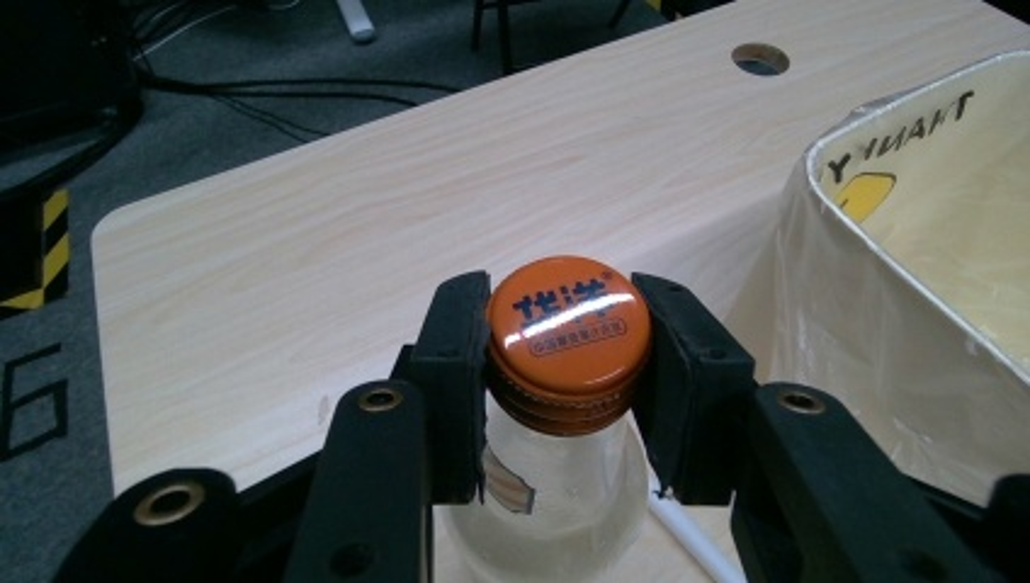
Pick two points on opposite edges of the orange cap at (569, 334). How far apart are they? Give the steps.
Actual size ≈ 3.2 cm
Opposite edges: (569, 258), (569, 433)
Size in pixels = 433 − 258 = 175 px
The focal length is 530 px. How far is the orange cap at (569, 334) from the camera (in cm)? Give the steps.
Distance from the camera = focal length × actual size / size in pixels = 530 × 3.2 / 175 = 9.7 cm
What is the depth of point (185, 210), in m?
0.381
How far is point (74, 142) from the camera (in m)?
1.336
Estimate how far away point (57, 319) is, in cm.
106.3
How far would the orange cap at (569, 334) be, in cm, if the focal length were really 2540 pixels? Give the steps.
Distance from the camera = focal length × actual size / size in pixels = 2540 × 3.2 / 175 = 46.4 cm
